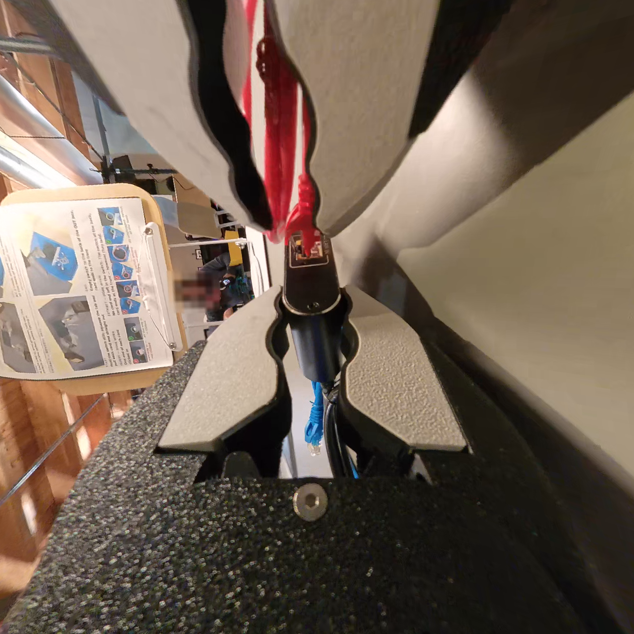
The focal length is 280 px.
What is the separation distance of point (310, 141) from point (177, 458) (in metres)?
0.079

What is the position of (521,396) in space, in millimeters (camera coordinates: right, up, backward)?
(61, -24, -85)

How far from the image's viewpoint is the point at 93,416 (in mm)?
4574

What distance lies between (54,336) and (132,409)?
0.550 metres

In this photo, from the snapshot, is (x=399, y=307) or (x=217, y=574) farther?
(x=399, y=307)

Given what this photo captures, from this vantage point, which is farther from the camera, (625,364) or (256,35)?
(256,35)

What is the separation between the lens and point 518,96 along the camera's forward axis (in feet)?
0.236

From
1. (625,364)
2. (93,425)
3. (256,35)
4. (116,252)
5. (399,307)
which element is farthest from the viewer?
(93,425)

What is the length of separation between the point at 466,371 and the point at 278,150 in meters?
0.101

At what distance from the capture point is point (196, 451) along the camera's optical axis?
0.062 m

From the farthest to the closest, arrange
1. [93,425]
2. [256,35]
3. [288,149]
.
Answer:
[93,425], [256,35], [288,149]

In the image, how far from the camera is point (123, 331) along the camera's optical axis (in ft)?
1.542

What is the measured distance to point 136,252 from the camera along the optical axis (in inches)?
17.63

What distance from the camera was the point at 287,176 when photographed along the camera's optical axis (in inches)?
3.79

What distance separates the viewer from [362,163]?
0.227 ft

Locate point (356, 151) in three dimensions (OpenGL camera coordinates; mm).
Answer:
(9, 40, -67)

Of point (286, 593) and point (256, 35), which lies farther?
point (256, 35)

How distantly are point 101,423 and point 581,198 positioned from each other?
244.19 inches

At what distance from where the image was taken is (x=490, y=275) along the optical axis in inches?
3.44

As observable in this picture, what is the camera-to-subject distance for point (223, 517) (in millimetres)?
48

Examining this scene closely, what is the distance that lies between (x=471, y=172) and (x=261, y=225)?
7.1 cm

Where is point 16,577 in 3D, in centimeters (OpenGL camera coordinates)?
(-299.1, -257.5, -277.7)

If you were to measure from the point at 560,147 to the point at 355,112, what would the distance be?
0.050 m
